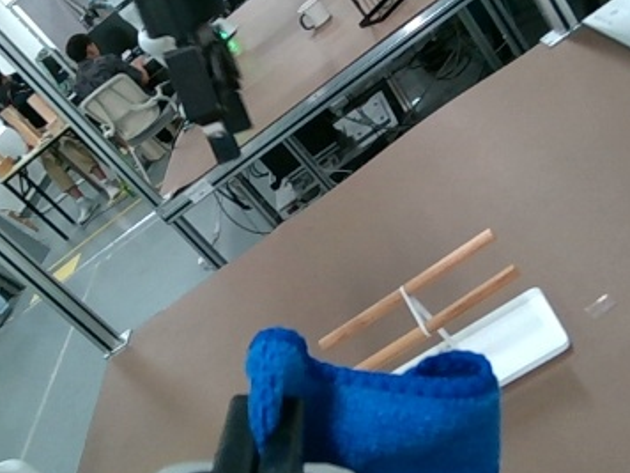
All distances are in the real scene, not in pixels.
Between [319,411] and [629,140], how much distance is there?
91.3 centimetres

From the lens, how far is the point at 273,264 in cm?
135.7

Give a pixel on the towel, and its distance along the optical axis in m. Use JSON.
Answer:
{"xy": [409, 441], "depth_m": 0.161}

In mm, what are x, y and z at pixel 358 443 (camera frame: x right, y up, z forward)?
(10, -47, 159)

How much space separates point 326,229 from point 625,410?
0.73 metres

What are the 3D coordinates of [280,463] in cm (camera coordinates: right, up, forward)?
(-0.7, -4.3, 13.3)

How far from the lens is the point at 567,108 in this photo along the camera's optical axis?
3.572 feet

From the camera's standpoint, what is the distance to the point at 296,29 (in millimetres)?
2692

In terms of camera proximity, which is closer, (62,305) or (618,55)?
(618,55)

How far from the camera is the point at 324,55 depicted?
2187mm

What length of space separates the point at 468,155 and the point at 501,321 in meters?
0.42

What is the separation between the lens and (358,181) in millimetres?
1383

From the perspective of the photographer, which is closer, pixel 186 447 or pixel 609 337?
pixel 609 337

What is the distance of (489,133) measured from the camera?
1187mm

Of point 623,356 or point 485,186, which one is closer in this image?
point 623,356

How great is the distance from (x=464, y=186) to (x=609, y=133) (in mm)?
239

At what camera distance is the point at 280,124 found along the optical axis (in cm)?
202.9

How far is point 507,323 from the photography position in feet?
2.74
